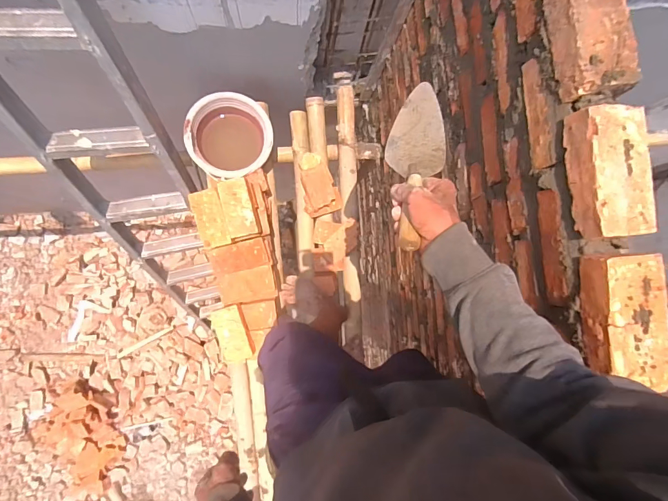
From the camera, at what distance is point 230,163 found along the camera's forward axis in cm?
118.1

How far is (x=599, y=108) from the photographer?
16.90 inches

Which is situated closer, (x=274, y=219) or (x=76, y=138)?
(x=76, y=138)

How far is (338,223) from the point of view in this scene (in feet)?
4.235

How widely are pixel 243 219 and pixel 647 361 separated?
0.902 meters

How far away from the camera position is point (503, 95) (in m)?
0.580

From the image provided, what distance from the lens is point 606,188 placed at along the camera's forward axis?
424 millimetres

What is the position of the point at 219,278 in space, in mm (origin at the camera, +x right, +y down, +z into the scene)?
(-335, 82, 1124)

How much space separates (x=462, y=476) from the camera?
285mm

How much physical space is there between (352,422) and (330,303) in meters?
0.790

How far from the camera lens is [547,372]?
1.210 ft

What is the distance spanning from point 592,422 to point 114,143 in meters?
1.186

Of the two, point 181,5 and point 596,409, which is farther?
point 181,5

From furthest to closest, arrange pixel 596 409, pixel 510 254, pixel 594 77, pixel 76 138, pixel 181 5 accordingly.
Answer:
1. pixel 76 138
2. pixel 181 5
3. pixel 510 254
4. pixel 594 77
5. pixel 596 409

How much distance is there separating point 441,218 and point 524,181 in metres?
0.176

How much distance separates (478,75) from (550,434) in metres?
0.568

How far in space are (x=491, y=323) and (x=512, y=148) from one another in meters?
0.295

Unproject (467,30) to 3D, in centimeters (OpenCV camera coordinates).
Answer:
(24.0, -39.5, 68.1)

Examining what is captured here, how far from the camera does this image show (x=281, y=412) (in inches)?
23.62

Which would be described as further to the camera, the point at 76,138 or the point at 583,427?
the point at 76,138

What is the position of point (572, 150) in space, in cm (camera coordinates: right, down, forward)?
(28.9, -12.1, 45.6)

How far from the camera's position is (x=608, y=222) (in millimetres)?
422

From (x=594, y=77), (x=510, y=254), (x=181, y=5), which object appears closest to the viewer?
(x=594, y=77)
